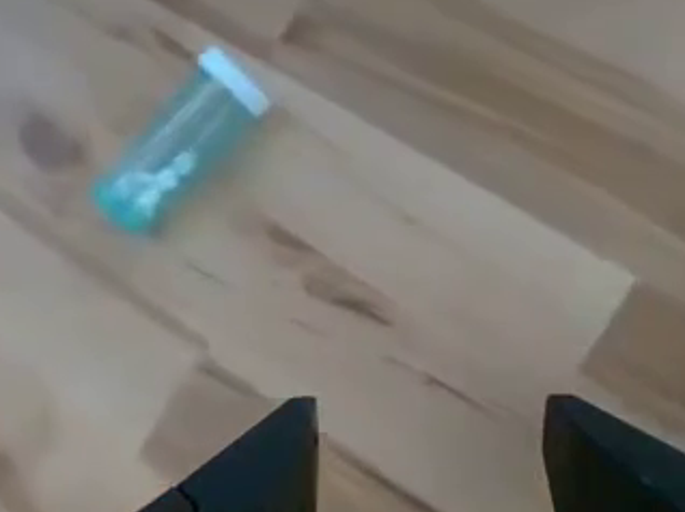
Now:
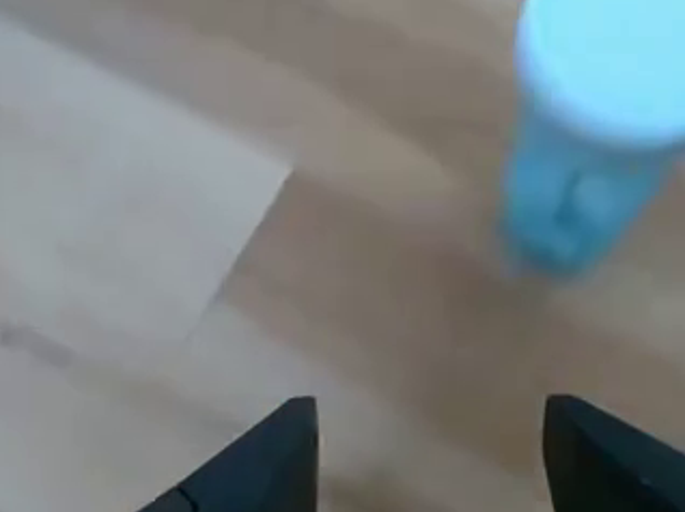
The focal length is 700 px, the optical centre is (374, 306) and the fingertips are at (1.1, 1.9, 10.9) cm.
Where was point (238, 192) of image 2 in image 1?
[593, 292]
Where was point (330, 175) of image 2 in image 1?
[666, 286]
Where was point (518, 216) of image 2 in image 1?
out of view
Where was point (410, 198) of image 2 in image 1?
out of view
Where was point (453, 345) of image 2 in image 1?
out of view
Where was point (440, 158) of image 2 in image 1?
out of view
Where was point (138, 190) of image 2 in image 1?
[520, 285]
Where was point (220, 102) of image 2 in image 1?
[582, 225]
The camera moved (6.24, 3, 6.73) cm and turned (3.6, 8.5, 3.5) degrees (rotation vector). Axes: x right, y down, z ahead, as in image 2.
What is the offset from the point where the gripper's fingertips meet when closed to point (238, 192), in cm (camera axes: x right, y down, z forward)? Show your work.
Match in image 1: (593, 292)
Lens distortion: small
Corrected for the turn = (593, 292) rotated by (-3.6, -8.5, -3.5) degrees = (483, 326)
Shift in x = 483 - 238 = 245 px
Pixels from centre = 483 - 374 = 109 px
Depth = (focal length * move right - pixels from centre * move ahead) / shift = (700 * 6.24 - 109 * 6.73) / 245 = (4368 - 733.57) / 245 = 3634.43 / 245 = 14.8 cm
Right of the camera = (x - centre x) * depth / focal length = (238 - 374) * 14.8 / 700 = -2.9 cm
Down from the camera = (y - centre y) * depth / focal length = (192 - 306) * 14.8 / 700 = -2.4 cm
From the fingertips = (right, down, depth) - fingertips = (-2.9, -2.4, 14.8) - (1.1, 1.9, 10.9) = (-4.0, -4.3, 3.9) cm
Between the fingers? no
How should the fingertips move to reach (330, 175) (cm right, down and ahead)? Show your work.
Match in image 1: (666, 286)
Lens distortion: small
Corrected for the turn = (666, 286) rotated by (-3.6, -8.5, -3.5) degrees = (550, 316)
Shift in x = 550 - 330 = 220 px
Pixels from centre = 550 - 374 = 176 px
Depth = (focal length * move right - pixels from centre * move ahead) / shift = (700 * 6.24 - 176 * 6.73) / 220 = (4368 - 1184.48) / 220 = 3183.52 / 220 = 14.5 cm
Right of the camera = (x - centre x) * depth / focal length = (330 - 374) * 14.5 / 700 = -0.9 cm
Down from the camera = (y - centre y) * depth / focal length = (175 - 306) * 14.5 / 700 = -2.7 cm
From the fingertips = (right, down, depth) - fingertips = (-0.9, -2.7, 14.5) - (1.1, 1.9, 10.9) = (-2.0, -4.6, 3.6) cm
Between the fingers? no
